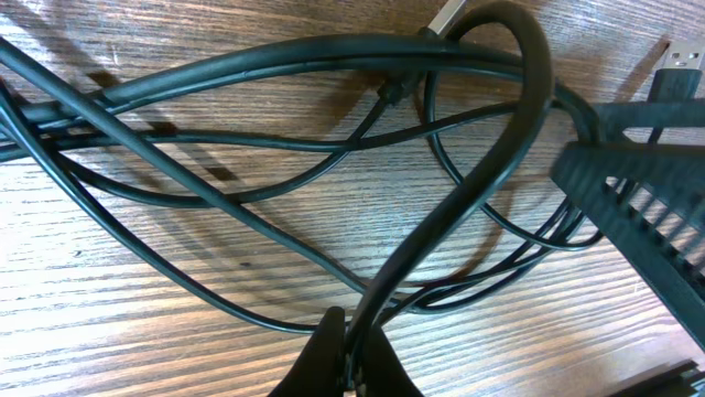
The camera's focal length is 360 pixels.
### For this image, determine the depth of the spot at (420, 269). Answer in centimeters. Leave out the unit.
16.1

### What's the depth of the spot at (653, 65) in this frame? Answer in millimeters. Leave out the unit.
157

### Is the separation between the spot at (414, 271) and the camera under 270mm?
yes

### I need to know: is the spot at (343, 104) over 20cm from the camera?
no

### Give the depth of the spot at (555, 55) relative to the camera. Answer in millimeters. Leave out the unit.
134

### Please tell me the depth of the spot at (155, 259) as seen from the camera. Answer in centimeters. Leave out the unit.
10.8

